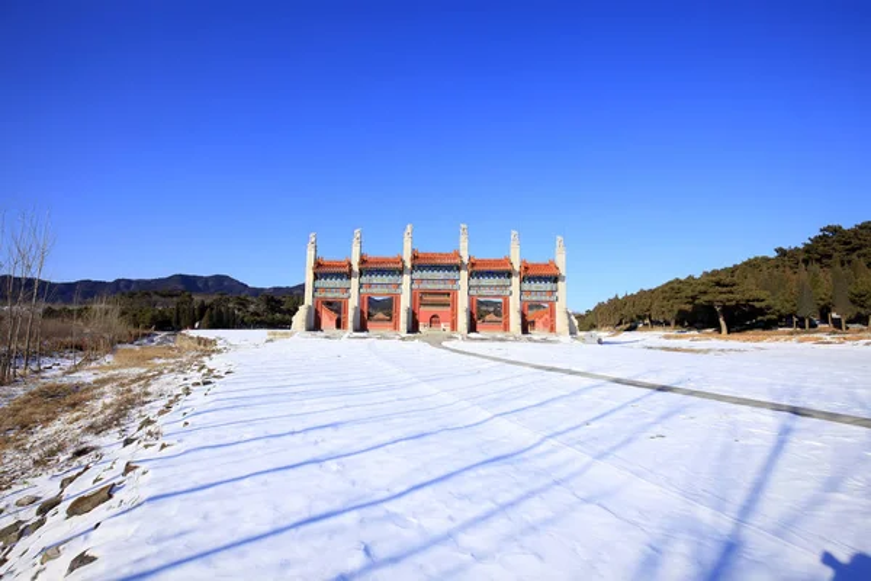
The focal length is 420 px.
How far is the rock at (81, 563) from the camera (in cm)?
290.8
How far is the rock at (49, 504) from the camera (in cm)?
464.8
